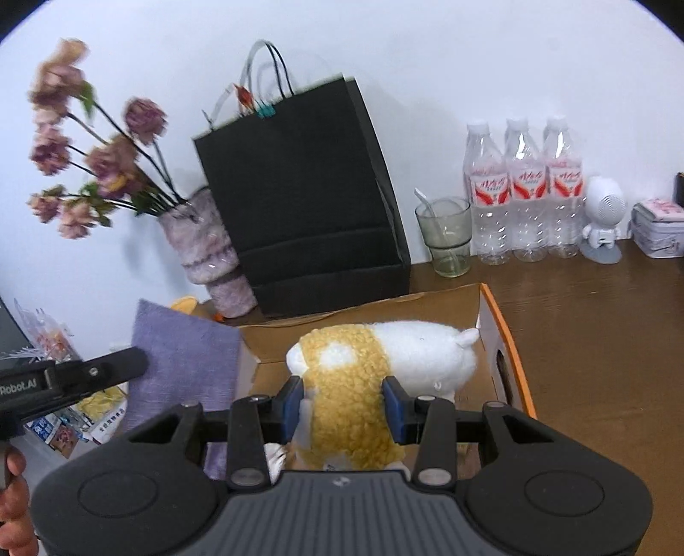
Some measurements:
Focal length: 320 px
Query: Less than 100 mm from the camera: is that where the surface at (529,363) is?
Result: No
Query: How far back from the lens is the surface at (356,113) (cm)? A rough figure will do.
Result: Roughly 31 cm.
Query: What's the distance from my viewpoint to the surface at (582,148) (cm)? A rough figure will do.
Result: Roughly 35 cm.
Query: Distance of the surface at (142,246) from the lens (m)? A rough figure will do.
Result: The camera is 0.68 m from the surface at (142,246).
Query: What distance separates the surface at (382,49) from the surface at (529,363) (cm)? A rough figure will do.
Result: Around 46 cm, point to point.
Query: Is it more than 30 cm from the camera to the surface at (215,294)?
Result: Yes
